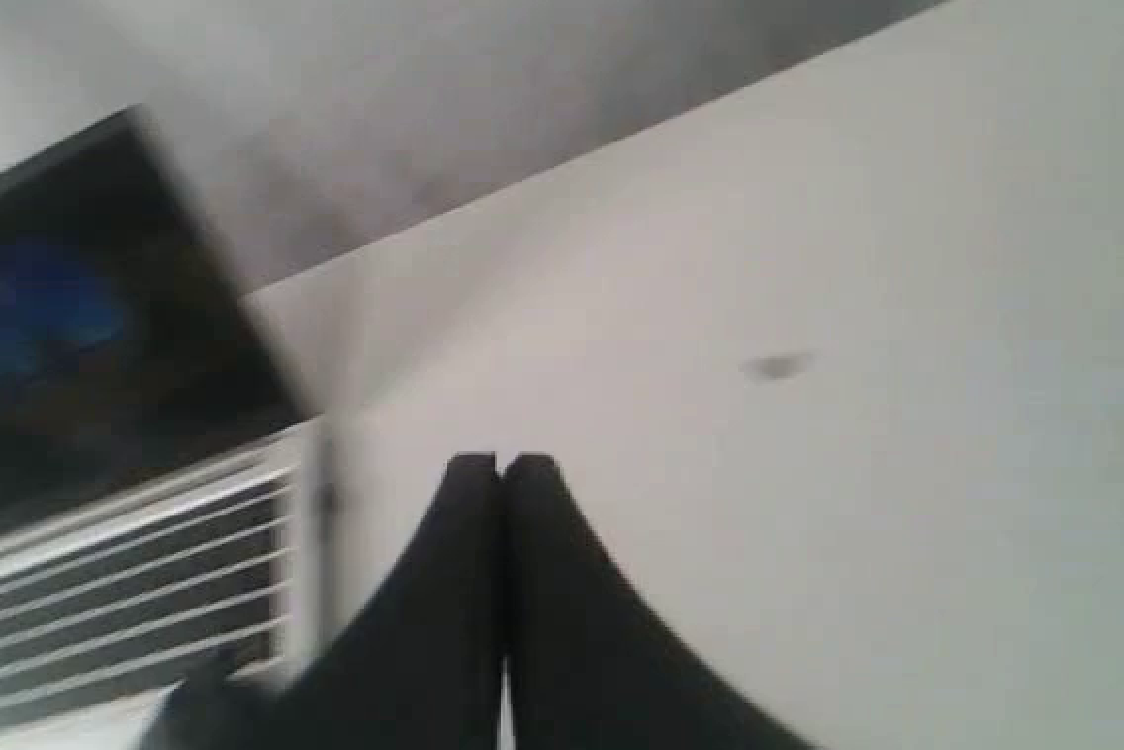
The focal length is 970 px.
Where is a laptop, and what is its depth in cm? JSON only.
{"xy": [80, 416], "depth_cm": 54.2}
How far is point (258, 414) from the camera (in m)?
0.53
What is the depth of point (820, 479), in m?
0.40
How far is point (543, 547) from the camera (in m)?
0.09
